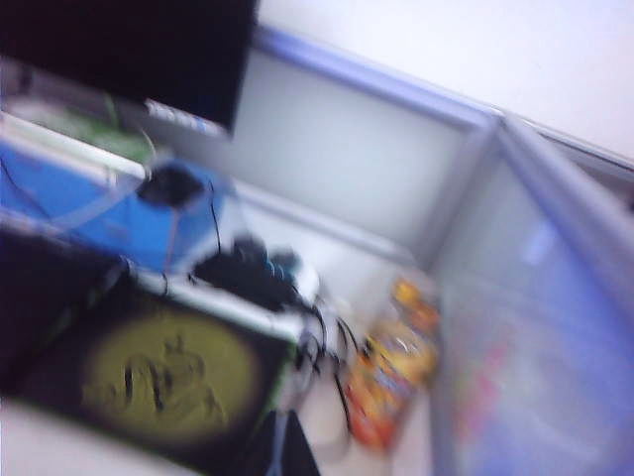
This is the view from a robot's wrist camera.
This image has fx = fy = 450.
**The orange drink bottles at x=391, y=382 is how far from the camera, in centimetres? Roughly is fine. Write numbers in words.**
fifty-nine centimetres

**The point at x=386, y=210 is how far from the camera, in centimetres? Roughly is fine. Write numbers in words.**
eighty-seven centimetres

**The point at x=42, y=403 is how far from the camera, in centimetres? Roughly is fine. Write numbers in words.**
forty-eight centimetres

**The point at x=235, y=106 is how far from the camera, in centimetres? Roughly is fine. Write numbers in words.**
seventy-one centimetres

